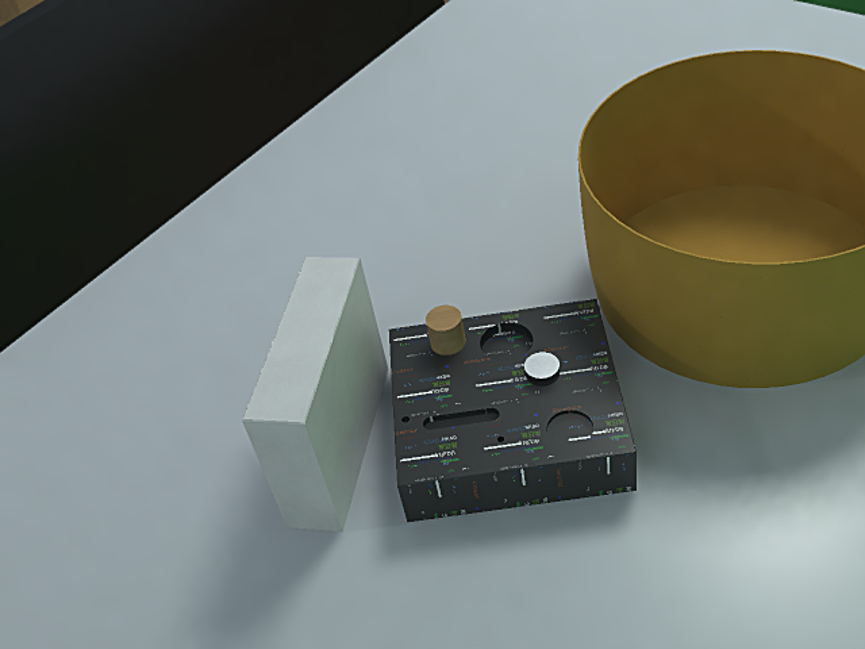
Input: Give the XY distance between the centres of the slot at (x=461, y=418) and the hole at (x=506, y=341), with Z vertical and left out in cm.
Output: 6.9 centimetres
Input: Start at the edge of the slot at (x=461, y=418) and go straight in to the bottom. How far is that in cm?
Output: 0.5 centimetres
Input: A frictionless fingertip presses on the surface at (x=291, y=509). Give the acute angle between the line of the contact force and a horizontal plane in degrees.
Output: 0°
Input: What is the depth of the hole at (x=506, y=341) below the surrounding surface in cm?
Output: 0.9 centimetres
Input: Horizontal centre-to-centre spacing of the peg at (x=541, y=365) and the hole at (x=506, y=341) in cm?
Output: 3.7 centimetres
